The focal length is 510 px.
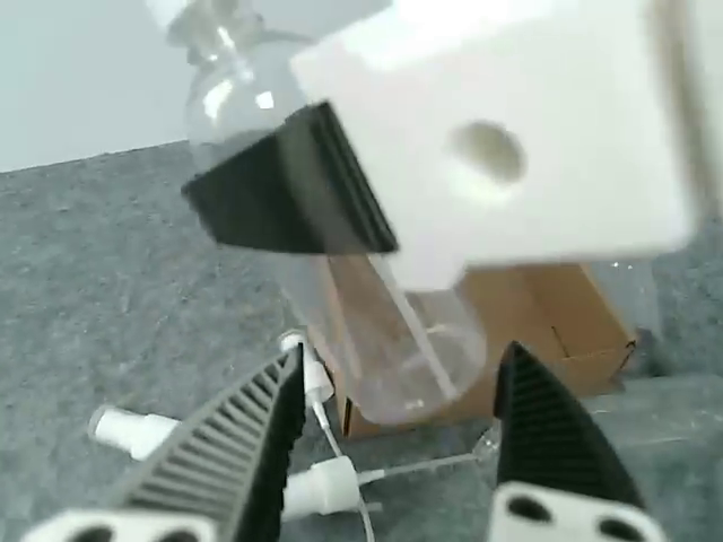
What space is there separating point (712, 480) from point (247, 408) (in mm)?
278

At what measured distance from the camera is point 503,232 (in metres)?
0.066

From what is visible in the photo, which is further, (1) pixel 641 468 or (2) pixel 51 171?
(2) pixel 51 171

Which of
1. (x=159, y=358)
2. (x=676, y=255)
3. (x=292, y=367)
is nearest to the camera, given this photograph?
(x=292, y=367)

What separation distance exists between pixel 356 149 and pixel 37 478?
0.266m

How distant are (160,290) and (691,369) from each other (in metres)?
0.343

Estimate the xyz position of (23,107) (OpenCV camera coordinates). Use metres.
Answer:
(-0.268, -0.133, 0.405)

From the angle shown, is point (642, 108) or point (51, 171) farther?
point (51, 171)

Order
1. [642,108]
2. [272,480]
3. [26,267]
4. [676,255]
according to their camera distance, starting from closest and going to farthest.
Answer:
1. [642,108]
2. [272,480]
3. [26,267]
4. [676,255]

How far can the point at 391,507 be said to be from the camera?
0.819ft

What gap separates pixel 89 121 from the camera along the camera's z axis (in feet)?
1.417

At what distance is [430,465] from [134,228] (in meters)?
0.274

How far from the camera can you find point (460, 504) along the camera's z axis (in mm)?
252

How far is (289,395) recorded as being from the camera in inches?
4.50

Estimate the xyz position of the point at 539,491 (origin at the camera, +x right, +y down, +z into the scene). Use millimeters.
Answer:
(27, 32, 76)

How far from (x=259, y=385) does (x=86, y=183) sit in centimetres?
38.7

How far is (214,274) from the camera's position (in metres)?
0.355

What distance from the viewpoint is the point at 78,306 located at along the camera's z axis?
329 mm

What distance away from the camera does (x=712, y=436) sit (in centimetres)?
28.1

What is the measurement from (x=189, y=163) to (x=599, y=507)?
44.2 centimetres

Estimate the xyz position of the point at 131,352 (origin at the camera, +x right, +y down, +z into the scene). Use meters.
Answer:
(-0.137, 0.046, 0.306)

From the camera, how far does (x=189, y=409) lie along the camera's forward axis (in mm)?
281

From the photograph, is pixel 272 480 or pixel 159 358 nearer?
pixel 272 480
